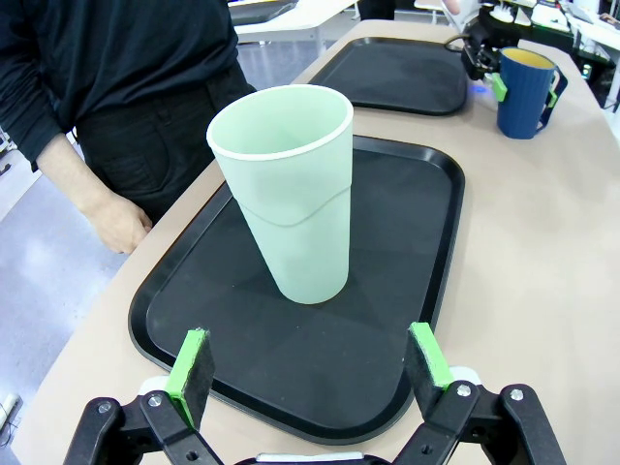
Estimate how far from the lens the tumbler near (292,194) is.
about 0.191 m
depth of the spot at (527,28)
about 1.241 m
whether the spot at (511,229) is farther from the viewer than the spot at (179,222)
no
